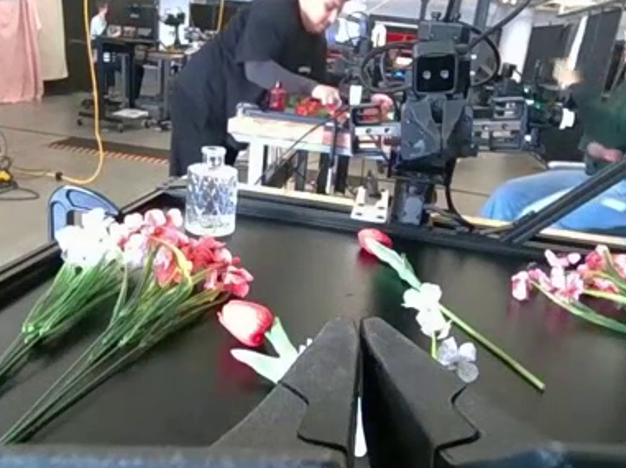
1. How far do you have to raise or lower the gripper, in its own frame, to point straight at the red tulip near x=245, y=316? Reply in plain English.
The TCP, moving up or down in the gripper frame to center on the red tulip near x=245, y=316, needs to go 144 mm down.
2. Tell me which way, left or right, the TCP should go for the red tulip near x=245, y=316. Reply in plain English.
To center on the red tulip near x=245, y=316, the arm must translate left.
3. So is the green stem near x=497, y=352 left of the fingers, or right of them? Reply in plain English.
To line up with the green stem near x=497, y=352, the gripper must shift right.
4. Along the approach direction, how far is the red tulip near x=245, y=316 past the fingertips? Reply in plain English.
Moving straight along its axis, the tool tip reaches the level of the red tulip near x=245, y=316 after 298 mm.
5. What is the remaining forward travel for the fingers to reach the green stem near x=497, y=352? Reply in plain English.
Looking down the gripper's axis, the fingertips are behind the green stem near x=497, y=352 by 317 mm.
